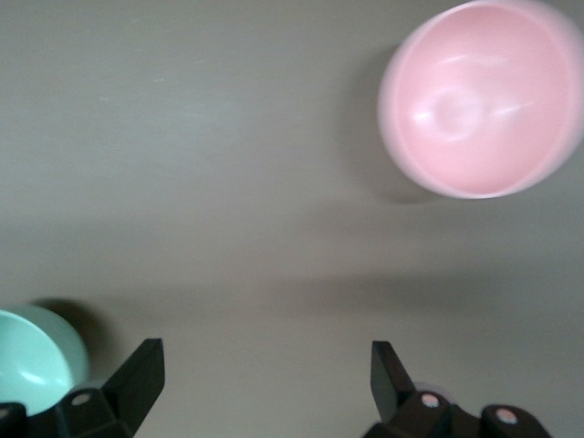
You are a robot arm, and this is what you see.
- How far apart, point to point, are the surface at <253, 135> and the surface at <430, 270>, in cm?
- It comes to 20.7 cm.
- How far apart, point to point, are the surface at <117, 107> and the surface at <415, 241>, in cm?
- It comes to 30.7 cm.
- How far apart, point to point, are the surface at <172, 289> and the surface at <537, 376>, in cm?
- It comes to 36.7 cm.
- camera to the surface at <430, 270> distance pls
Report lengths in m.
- I'd say 0.329 m.
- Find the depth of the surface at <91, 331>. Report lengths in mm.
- Somewhere near 373 mm.
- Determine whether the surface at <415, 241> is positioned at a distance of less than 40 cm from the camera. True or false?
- True
